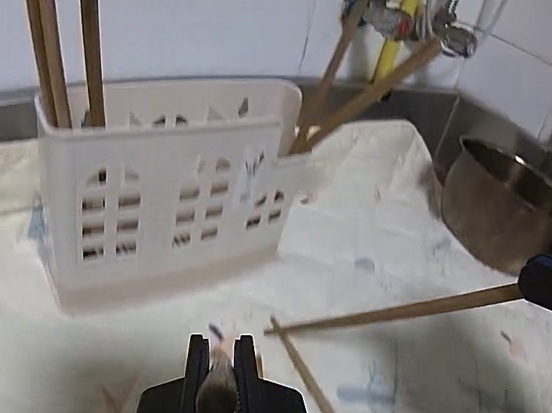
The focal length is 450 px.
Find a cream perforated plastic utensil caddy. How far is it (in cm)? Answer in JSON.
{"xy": [179, 194], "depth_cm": 28.1}
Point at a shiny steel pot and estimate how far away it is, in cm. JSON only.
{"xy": [507, 214], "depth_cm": 39.8}
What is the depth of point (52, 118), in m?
0.217
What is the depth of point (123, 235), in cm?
28.4
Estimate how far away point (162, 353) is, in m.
0.295
